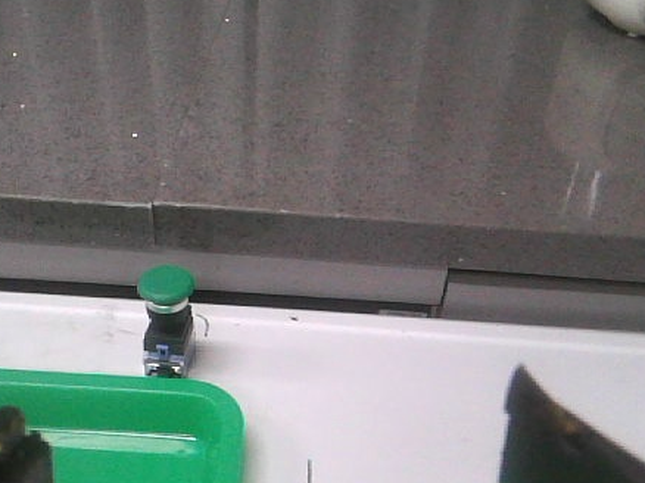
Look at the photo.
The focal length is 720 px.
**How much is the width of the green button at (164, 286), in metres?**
0.04 m

